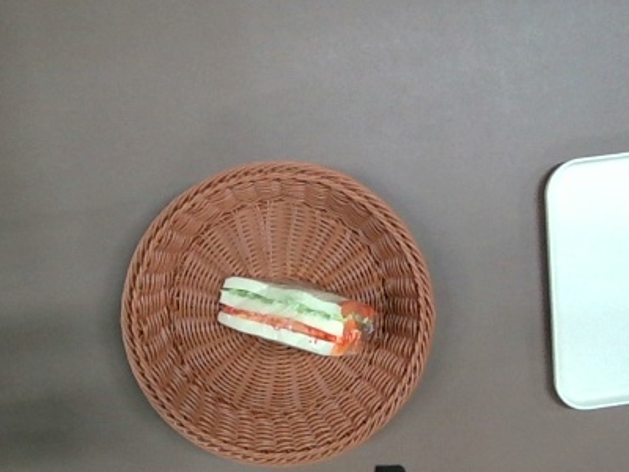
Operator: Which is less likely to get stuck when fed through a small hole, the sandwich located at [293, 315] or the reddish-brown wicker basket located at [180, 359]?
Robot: the sandwich
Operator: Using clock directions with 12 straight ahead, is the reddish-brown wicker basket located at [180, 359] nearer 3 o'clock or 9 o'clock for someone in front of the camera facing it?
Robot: 3 o'clock
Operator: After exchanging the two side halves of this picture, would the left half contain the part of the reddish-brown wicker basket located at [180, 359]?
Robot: no
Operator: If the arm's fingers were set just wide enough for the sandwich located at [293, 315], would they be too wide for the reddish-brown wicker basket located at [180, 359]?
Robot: no
